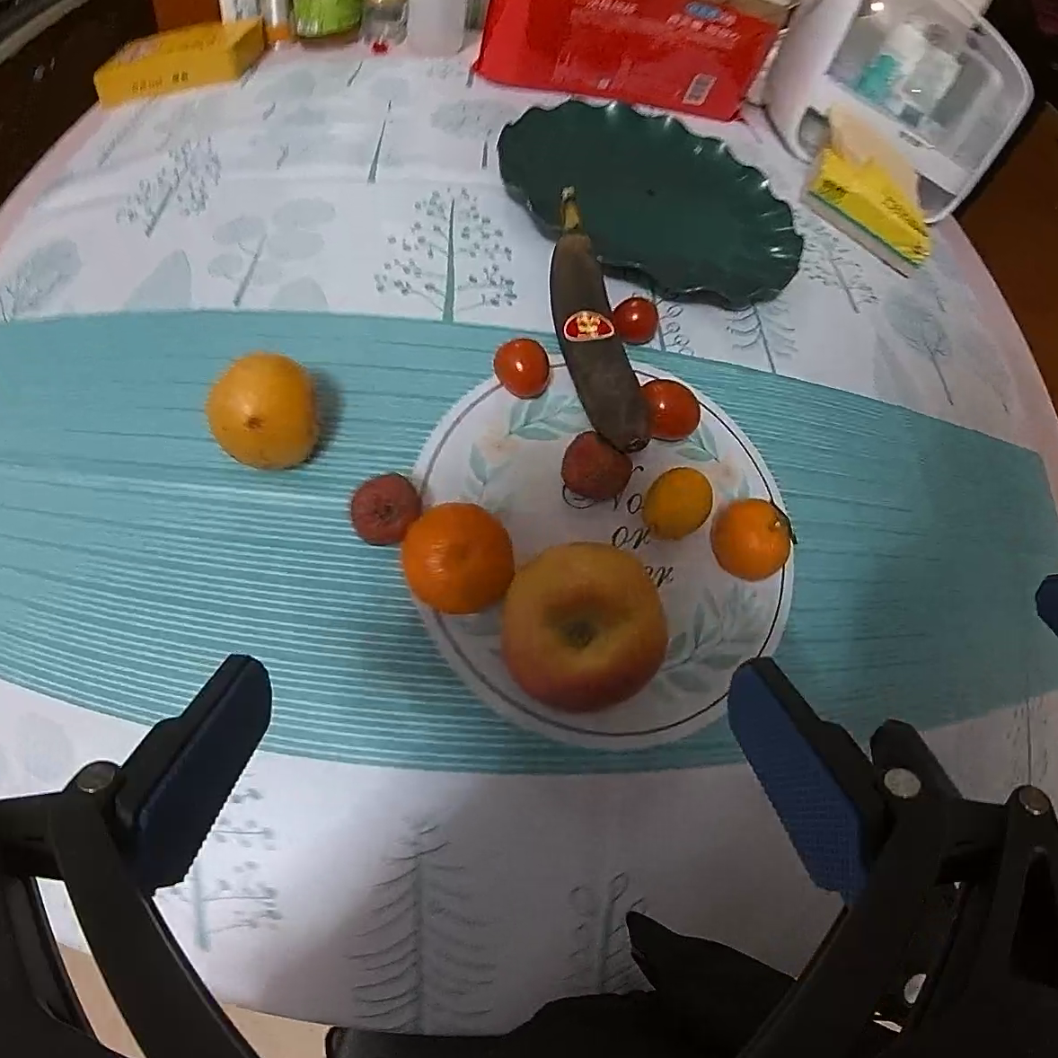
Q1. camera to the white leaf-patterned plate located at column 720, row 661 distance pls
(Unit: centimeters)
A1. 24.6 centimeters

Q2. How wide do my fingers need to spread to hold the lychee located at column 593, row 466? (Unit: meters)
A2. 0.033 meters

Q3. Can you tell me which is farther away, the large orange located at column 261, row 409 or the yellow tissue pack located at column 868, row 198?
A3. The yellow tissue pack

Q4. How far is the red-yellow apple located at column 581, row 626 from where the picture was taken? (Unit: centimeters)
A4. 19.5 centimeters

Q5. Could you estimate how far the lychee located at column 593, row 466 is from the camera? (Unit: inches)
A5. 9.7 inches

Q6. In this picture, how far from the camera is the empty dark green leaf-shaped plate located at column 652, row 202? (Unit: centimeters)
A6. 35.6 centimeters

